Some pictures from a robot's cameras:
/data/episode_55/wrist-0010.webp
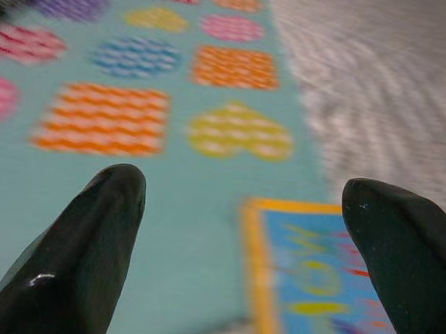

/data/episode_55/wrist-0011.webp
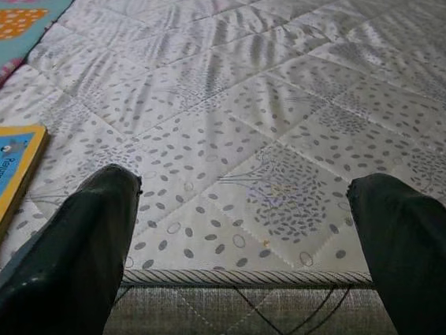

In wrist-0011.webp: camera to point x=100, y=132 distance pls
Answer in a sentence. The depth of point x=100, y=132 is 31.9 centimetres.
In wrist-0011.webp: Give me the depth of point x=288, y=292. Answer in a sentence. The picture puts point x=288, y=292 at a depth of 21.2 centimetres.
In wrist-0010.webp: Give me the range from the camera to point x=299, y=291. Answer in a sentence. Measured from the camera, point x=299, y=291 is 24.1 centimetres away.
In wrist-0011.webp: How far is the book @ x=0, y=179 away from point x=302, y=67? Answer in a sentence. The Euclidean distance from the book @ x=0, y=179 to point x=302, y=67 measures 36.1 centimetres.
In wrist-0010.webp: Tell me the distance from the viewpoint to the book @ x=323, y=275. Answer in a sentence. The book @ x=323, y=275 has a depth from the camera of 25.5 centimetres.
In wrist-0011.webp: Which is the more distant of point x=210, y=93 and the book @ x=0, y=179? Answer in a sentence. When point x=210, y=93 and the book @ x=0, y=179 are compared by camera distance, the farther is point x=210, y=93.
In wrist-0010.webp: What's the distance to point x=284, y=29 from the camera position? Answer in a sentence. The camera depth at point x=284, y=29 is 67.3 centimetres.
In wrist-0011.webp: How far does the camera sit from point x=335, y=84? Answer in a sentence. The distance between the lens and point x=335, y=84 is 39.4 centimetres.
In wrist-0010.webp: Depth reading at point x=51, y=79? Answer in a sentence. The picture puts point x=51, y=79 at a depth of 42.6 centimetres.
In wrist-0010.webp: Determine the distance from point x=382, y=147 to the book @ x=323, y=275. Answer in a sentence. The straight-line distance between point x=382, y=147 and the book @ x=323, y=275 is 23.3 centimetres.
